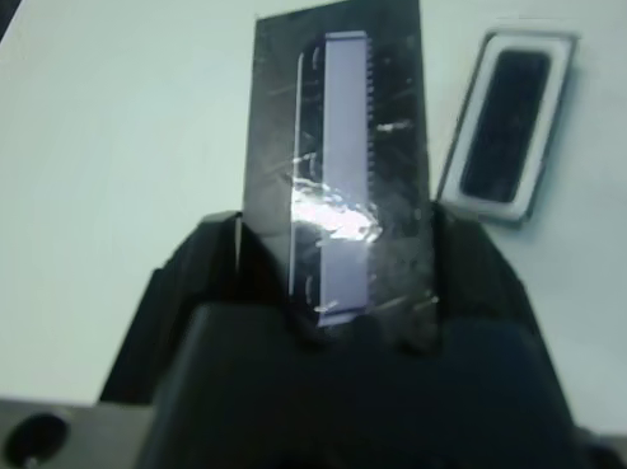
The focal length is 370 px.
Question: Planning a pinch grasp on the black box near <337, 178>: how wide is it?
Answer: around 4.9 centimeters

